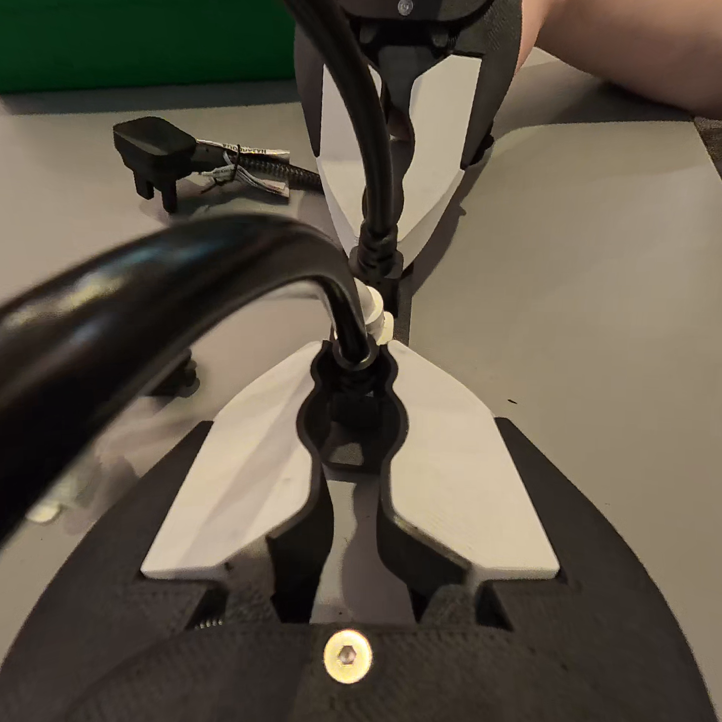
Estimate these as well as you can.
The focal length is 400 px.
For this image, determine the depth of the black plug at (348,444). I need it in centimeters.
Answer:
Roughly 18.8 cm.
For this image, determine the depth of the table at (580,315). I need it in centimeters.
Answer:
Roughly 22.3 cm.
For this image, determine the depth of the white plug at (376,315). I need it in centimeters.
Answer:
Roughly 13.1 cm.
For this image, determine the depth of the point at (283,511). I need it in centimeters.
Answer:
Roughly 7.1 cm.
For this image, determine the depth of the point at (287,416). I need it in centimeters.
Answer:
Roughly 9.5 cm.
